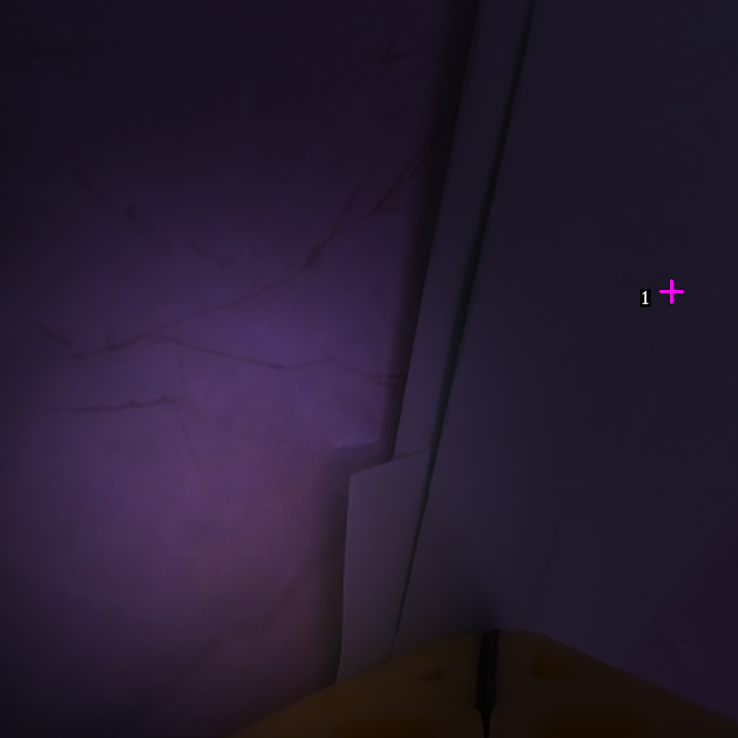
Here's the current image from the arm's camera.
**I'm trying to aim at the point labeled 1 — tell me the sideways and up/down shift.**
right by 25 millimetres, then up by 43 millimetres

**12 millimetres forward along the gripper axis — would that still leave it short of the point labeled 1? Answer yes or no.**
yes

